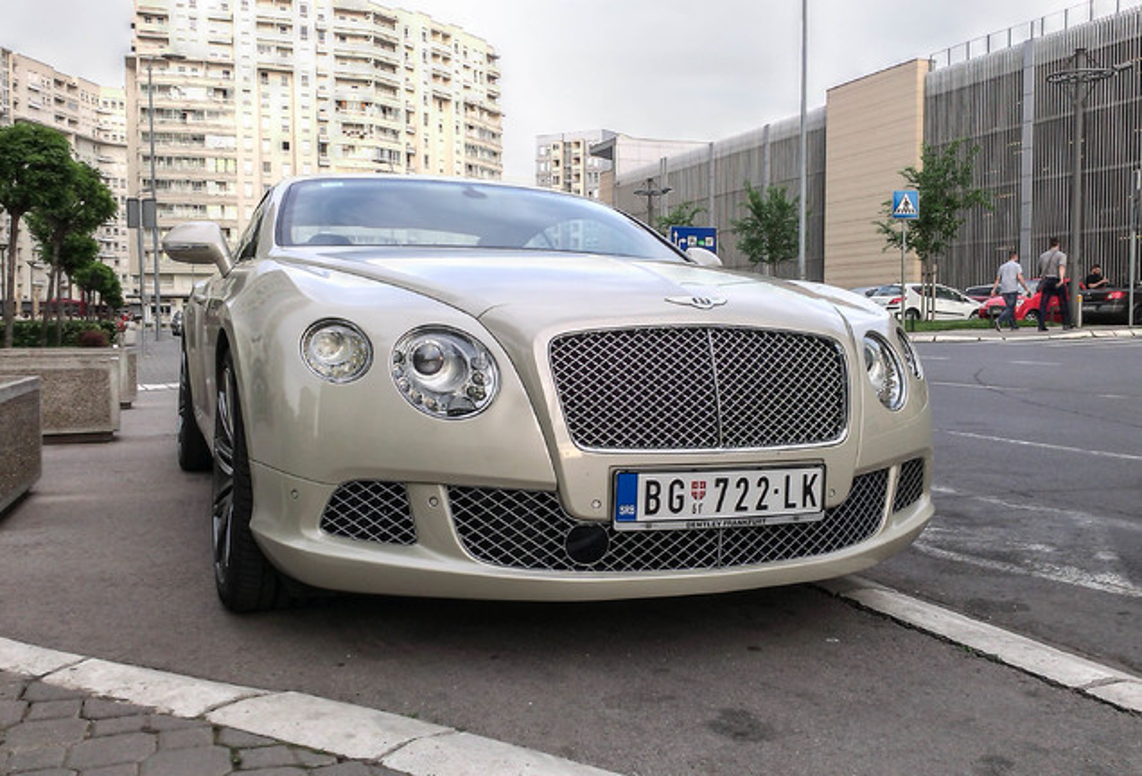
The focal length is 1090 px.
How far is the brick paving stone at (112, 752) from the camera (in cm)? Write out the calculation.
Opposite edges: (70, 751), (156, 751)
Real size ≈ 17.2 cm
Size in pixels = 156 − 70 = 86 px
Distance from the camera = focal length × real size / size in pixels = 1090 × 17.2 / 86 = 218.0 cm
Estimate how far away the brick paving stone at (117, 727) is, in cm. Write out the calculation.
Opposite edges: (93, 732), (148, 727)
Real size ≈ 11.6 cm
Size in pixels = √((148 − 93)² + (732 − 727)²) = 55 px
Distance from the camera = focal length × real size / size in pixels = 1090 × 11.6 / 55 = 229.9 cm
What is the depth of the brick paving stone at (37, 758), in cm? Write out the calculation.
Opposite edges: (0, 771), (75, 771)
Real size ≈ 14.8 cm
Size in pixels = 75 − 0 = 75 px
Distance from the camera = focal length × real size / size in pixels = 1090 × 14.8 / 75 = 215.1 cm
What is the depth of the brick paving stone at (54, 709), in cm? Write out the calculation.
Opposite edges: (27, 713), (79, 712)
Real size ≈ 11.4 cm
Size in pixels = √((79 − 27)² + (713 − 712)²) = 52 px
Distance from the camera = focal length × real size / size in pixels = 1090 × 11.4 / 52 = 239.0 cm
